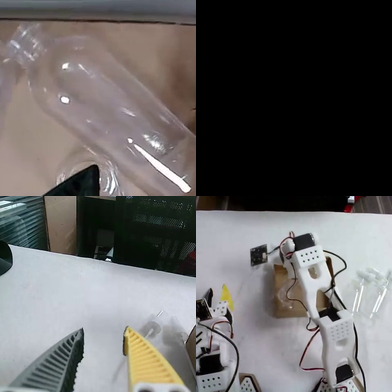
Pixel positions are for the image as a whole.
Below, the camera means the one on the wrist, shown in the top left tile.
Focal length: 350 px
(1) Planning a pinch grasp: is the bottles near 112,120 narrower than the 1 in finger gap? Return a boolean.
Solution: False
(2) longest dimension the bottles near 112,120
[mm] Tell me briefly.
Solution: Physically, the bottles near 112,120 is about 119 mm in length.
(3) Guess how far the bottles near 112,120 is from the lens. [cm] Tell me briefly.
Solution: In this image, the depth of the bottles near 112,120 is roughly 20.5 cm.
